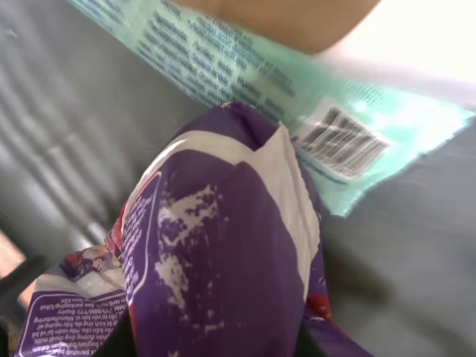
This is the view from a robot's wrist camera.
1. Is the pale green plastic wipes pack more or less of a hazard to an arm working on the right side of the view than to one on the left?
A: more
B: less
A
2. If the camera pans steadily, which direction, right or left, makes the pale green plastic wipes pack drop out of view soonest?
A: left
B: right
A
